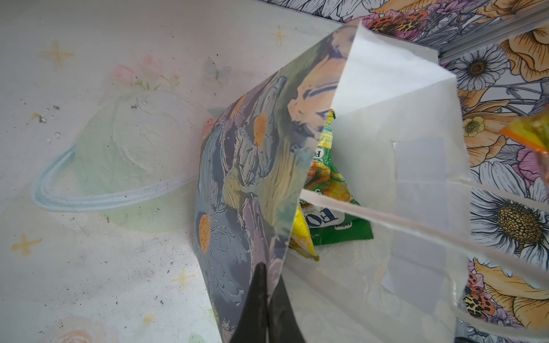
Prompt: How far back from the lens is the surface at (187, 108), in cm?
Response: 29.1 cm

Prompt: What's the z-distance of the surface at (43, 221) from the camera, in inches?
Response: 9.0 in

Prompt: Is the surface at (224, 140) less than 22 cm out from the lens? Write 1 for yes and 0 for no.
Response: 1

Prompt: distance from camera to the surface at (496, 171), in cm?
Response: 59.4 cm

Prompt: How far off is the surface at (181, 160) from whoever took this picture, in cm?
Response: 28.8 cm

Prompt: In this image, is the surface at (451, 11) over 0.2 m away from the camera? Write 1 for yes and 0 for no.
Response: 1

